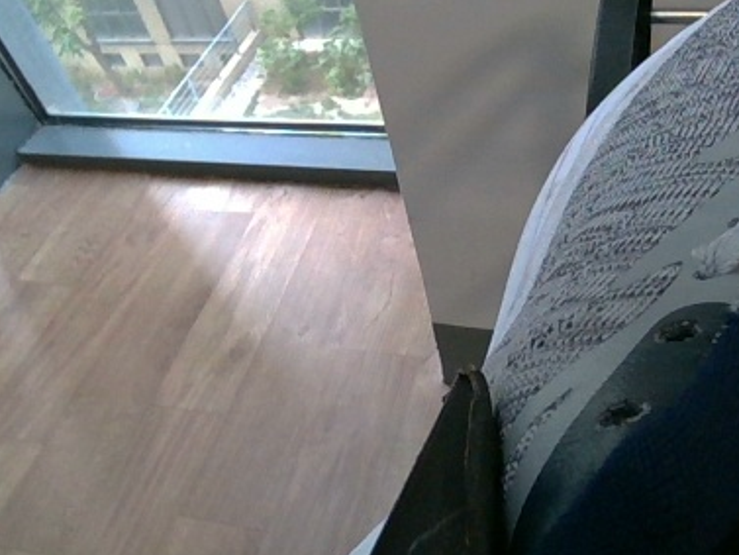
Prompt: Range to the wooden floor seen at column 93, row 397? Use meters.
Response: 1.134 meters

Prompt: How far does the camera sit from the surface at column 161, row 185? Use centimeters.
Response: 146.7 centimeters

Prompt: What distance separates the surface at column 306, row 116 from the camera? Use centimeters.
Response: 147.2 centimeters

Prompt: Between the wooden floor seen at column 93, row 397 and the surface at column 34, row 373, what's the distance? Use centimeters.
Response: 12.5 centimeters

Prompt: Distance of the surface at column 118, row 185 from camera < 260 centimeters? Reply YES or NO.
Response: YES

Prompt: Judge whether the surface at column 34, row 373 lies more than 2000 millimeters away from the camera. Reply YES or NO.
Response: NO

